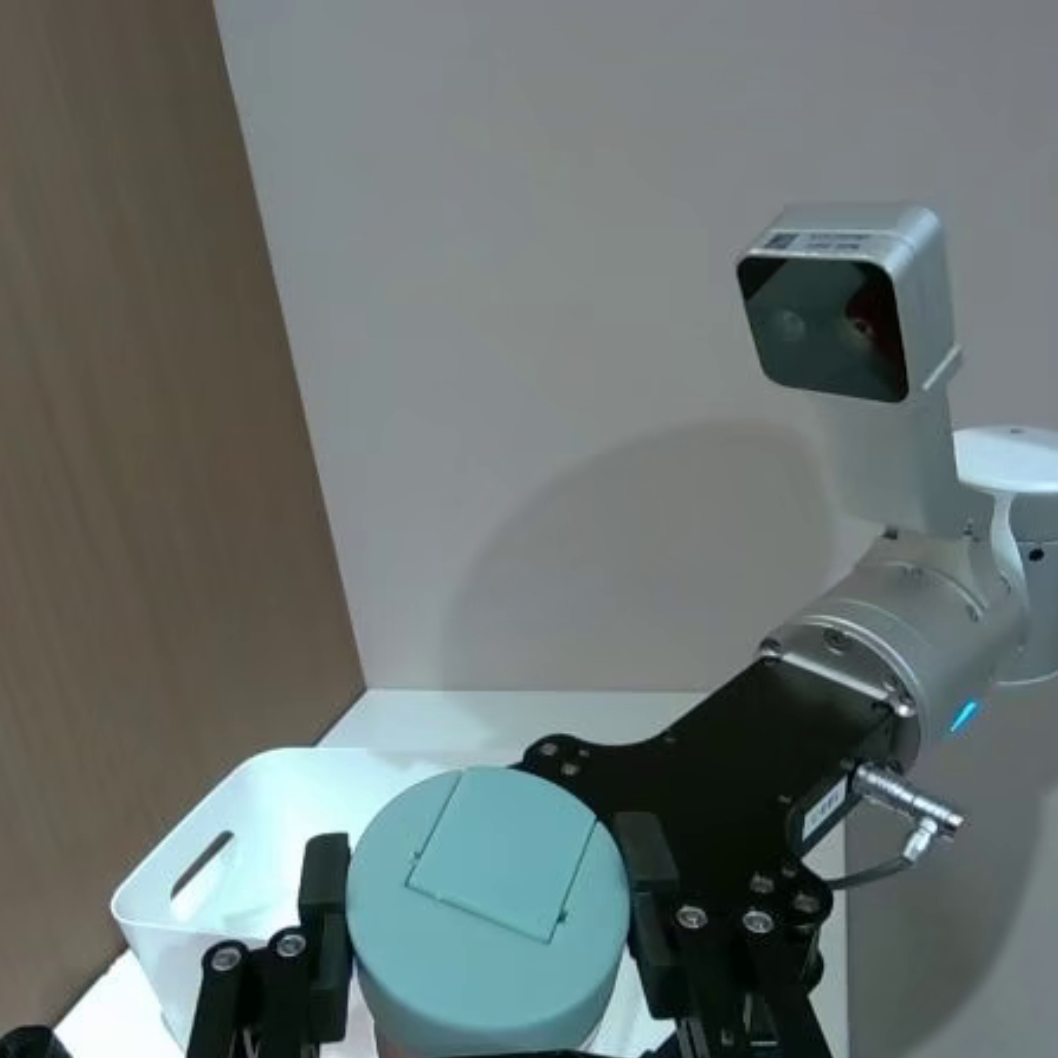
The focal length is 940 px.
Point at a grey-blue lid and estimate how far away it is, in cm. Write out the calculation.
Pixel: (486, 881)
Opposite edges: (349, 921), (627, 899)
Size in the image = √((627 - 349)² + (921 - 899)²) = 279 px
Physical size ≈ 5.0 cm
Depth = focal length × physical size / size in the image = 940 × 5.0 / 279 = 16.8 cm
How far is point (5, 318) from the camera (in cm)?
61.2
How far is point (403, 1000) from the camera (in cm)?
15.7
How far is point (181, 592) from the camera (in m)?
0.761
